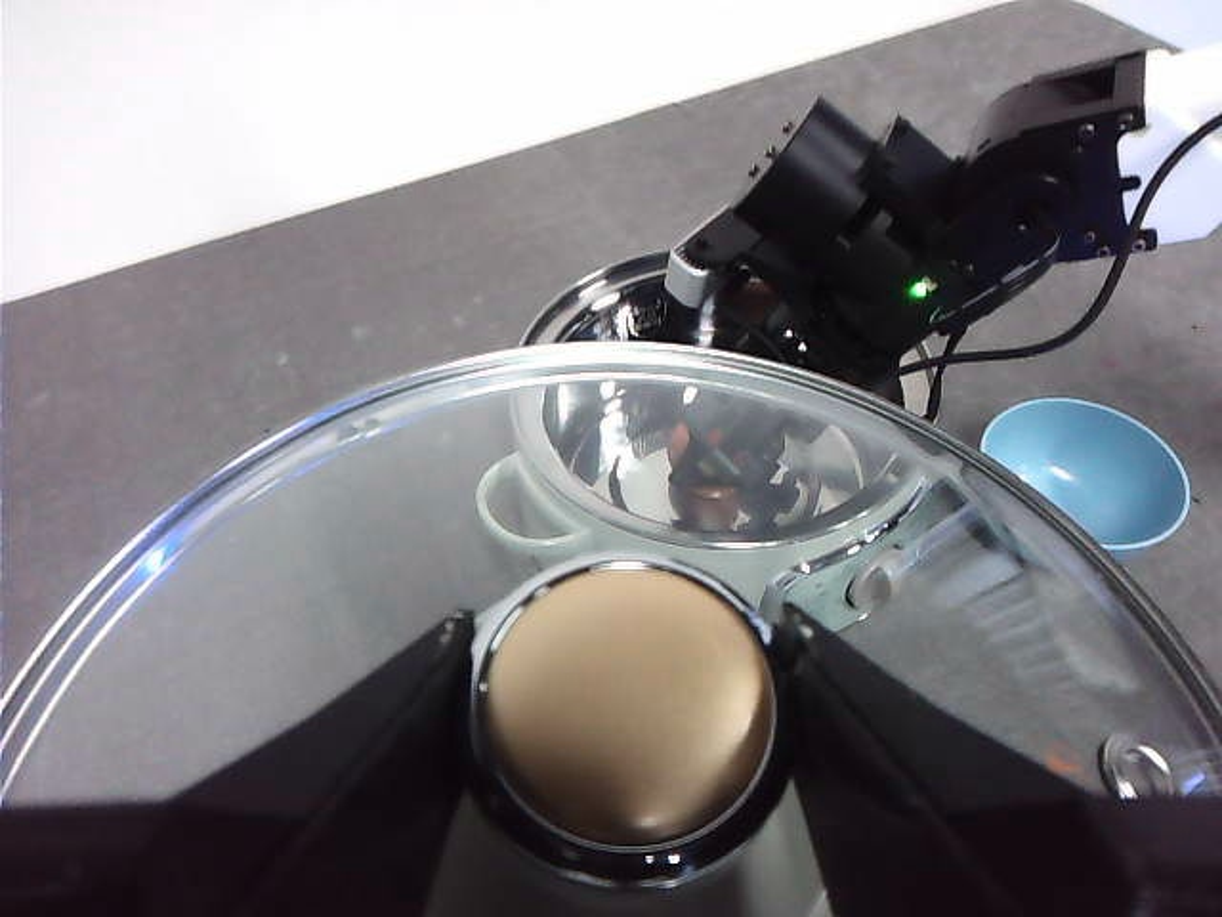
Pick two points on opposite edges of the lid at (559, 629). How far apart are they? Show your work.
Actual span ≈ 21.7 cm
Edges: (50, 629), (1175, 629)
Span in the image = 1175 - 50 = 1125 px
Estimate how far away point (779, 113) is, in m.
0.925
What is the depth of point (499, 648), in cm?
11.0
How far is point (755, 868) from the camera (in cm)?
12.2
